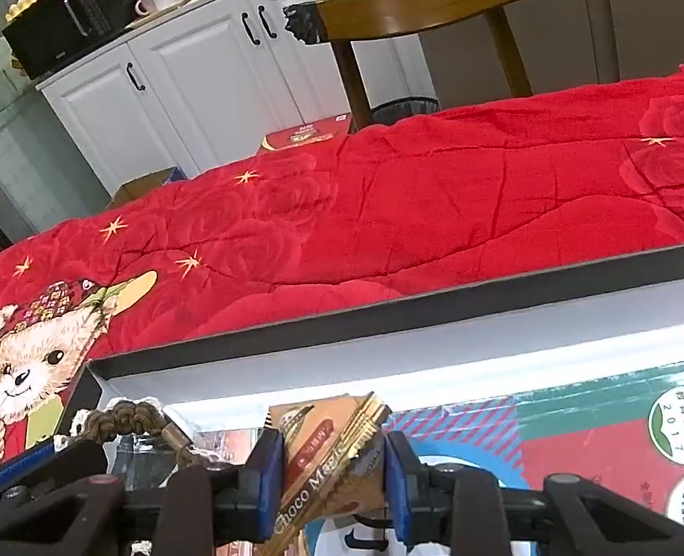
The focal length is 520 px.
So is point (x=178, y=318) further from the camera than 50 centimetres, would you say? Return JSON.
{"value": false}
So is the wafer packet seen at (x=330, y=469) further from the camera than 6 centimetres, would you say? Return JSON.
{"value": true}
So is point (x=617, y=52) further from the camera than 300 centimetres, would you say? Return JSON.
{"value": false}
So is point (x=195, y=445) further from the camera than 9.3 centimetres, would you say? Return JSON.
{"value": true}
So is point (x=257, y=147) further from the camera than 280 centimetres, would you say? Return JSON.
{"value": false}
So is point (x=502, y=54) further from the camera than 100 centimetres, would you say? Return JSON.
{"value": false}
